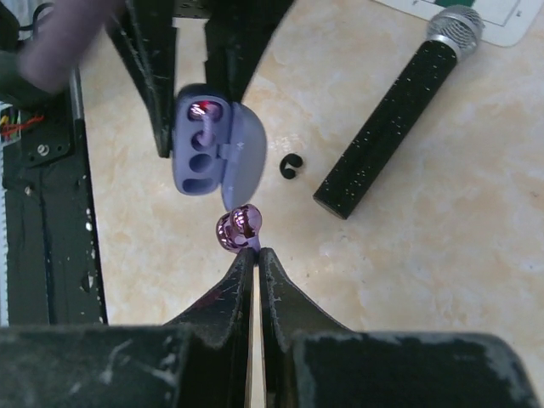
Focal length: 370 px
point (251, 189) further from lens than point (183, 280)
[1] No
[2] Yes
[1] No
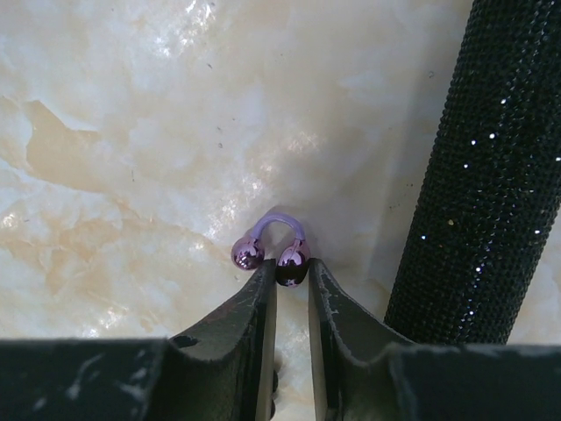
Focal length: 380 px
point (10, 70) further from lens than point (556, 99)
[1] Yes
[2] No
[1] Yes
